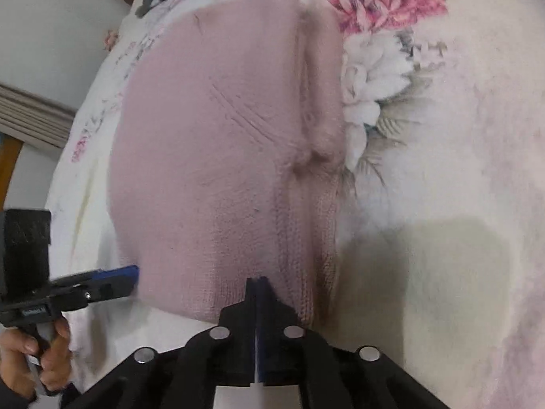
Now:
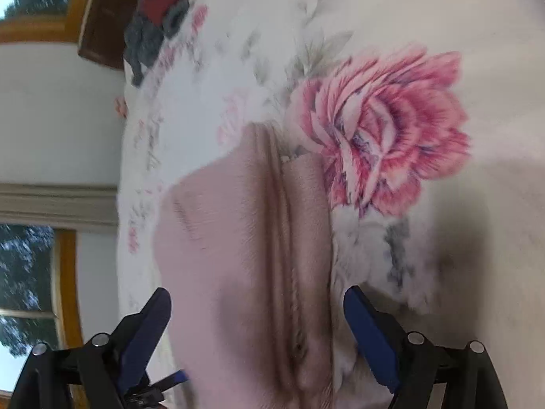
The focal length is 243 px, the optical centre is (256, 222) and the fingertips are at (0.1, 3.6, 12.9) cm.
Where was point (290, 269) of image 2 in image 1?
[305, 66]
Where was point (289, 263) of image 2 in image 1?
[305, 62]
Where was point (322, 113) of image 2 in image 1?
out of view
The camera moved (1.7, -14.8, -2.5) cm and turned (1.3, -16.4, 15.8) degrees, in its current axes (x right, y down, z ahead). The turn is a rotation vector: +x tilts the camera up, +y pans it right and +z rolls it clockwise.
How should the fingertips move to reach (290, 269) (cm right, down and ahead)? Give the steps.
In image 1: (305, 66)
Lens distortion: too large to triangulate
Estimated depth: about 14.8 cm
Right of the camera = (x - centre x) * depth / focal length = (290 - 256) * 14.8 / 243 = 2.1 cm
Down from the camera = (y - centre y) * depth / focal length = (269 - 222) * 14.8 / 243 = 2.9 cm
Offset = (right, down, depth) - fingertips = (2.1, 2.9, 14.8) - (0.1, 3.6, 12.9) = (2.0, -0.7, 1.9) cm
Is that point where the fingertips would close? no
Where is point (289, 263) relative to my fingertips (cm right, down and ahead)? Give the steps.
In image 1: (305, 62)
Lens distortion: too large to triangulate
Estimated depth: about 14.8 cm
Right of the camera = (x - centre x) * depth / focal length = (289 - 256) * 14.8 / 243 = 2.0 cm
Down from the camera = (y - centre y) * depth / focal length = (263 - 222) * 14.8 / 243 = 2.5 cm
Offset = (right, down, depth) - fingertips = (2.0, 2.5, 14.8) - (0.1, 3.6, 12.9) = (1.9, -1.1, 1.9) cm
Is that point where the fingertips would close? no
